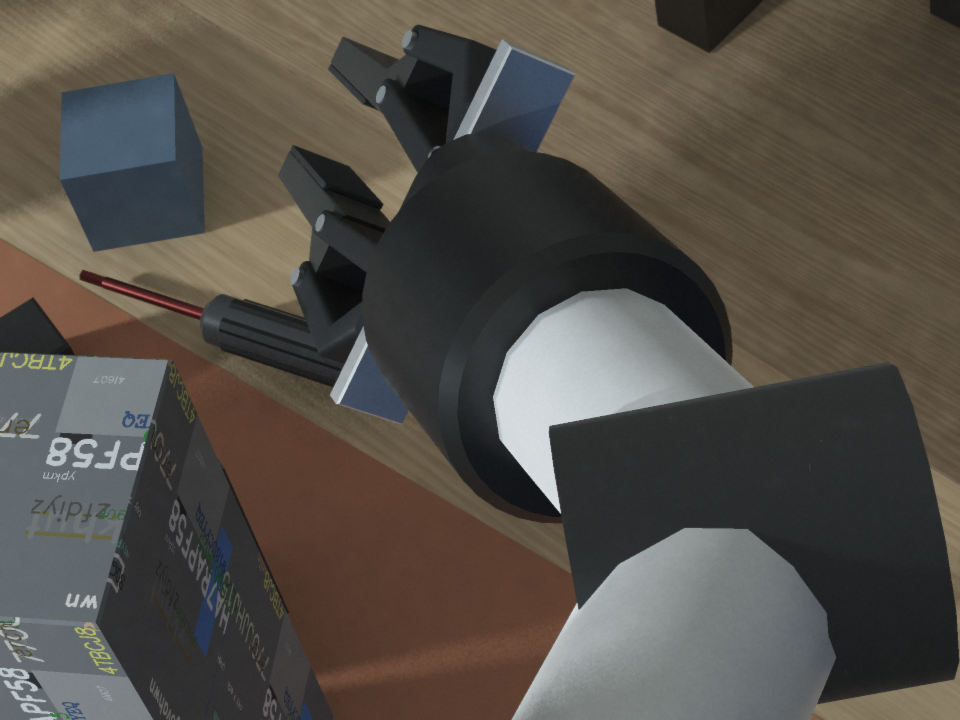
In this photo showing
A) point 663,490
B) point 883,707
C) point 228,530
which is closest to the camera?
point 663,490

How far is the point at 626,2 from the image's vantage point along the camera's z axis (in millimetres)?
2061

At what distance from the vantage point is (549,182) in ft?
1.608

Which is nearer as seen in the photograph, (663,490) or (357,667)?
(663,490)

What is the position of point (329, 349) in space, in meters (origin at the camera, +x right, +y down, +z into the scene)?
(-0.036, -0.003, 0.563)

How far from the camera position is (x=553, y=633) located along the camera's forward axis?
74.2cm

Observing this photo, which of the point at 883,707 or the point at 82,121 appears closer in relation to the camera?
the point at 883,707

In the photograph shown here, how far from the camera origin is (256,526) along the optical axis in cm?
78.2

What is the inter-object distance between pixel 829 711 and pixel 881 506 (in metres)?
0.337

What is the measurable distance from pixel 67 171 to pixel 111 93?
1.46 inches

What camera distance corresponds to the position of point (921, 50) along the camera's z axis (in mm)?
1979

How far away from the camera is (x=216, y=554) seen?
1.968 ft

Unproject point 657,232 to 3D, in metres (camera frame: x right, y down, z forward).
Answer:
(0.036, -0.026, 0.481)

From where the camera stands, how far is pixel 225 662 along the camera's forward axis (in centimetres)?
61.1

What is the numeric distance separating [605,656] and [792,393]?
0.065m

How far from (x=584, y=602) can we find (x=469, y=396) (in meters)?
0.085

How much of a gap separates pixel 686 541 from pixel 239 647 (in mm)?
258

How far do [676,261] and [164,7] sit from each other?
19.70 inches

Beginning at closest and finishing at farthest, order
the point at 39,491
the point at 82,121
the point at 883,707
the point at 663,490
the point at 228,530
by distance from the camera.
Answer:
the point at 663,490 < the point at 39,491 < the point at 228,530 < the point at 883,707 < the point at 82,121

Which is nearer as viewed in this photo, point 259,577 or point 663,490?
point 663,490

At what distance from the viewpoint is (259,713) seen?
641mm

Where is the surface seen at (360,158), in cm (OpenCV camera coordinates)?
(-4.4, -7.4, 86.8)

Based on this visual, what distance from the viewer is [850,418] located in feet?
1.299
